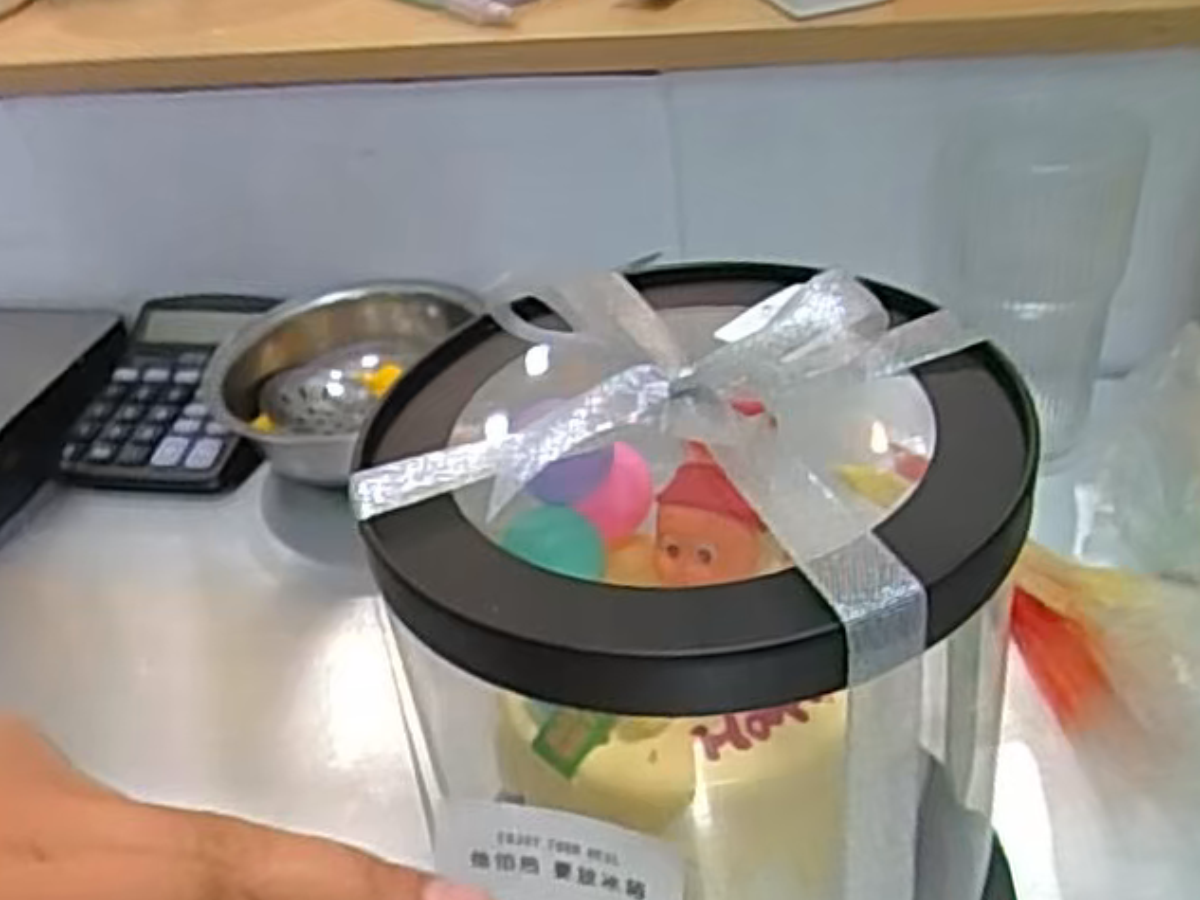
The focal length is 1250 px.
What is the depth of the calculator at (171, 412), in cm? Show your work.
Endpoints: (60, 457), (260, 457)
Real size ~ 11.8 cm
Apparent size = 260 - 60 = 200 px
Distance from the camera = focal length * real size / apparent size = 1250 * 11.8 / 200 = 73.8 cm
